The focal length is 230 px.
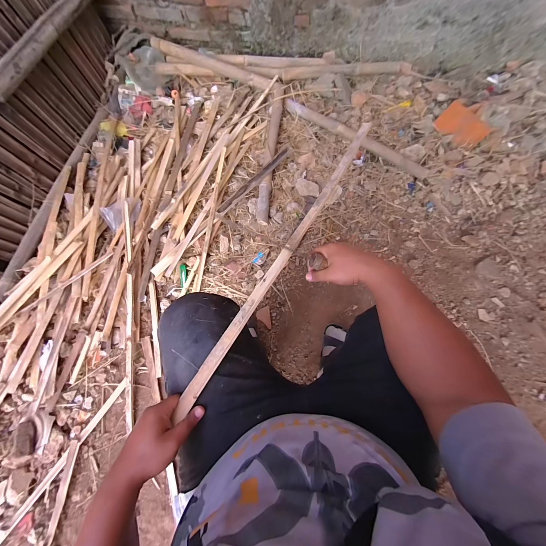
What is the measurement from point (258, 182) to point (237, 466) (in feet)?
2.858

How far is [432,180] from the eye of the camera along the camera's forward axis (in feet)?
3.089

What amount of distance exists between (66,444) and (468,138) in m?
1.874

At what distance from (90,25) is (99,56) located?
10.2 cm

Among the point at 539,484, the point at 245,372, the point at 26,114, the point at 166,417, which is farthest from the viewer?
the point at 26,114

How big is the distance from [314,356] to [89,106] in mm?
1498

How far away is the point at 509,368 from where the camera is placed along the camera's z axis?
745 millimetres

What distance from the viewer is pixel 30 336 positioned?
30.45 inches

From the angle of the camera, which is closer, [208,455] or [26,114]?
[208,455]

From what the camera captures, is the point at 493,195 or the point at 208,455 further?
the point at 493,195

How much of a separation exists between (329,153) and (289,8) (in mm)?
686

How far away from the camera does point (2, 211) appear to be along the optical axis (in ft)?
2.661

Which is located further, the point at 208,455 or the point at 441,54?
the point at 441,54

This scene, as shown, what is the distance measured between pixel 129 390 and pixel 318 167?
1098 mm

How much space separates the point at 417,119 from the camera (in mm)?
1008

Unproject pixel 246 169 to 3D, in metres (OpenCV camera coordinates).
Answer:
(-0.113, -0.445, 0.990)

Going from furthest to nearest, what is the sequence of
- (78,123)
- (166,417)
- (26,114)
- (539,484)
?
(78,123) > (26,114) > (166,417) > (539,484)

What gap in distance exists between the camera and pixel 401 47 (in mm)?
1103

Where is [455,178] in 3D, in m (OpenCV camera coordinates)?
(0.760, -0.393, 0.953)

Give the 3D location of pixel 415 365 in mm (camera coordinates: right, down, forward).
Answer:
(208, 136, 337)

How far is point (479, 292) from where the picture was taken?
819 mm

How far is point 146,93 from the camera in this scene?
1136 millimetres

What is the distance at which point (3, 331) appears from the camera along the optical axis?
794 mm
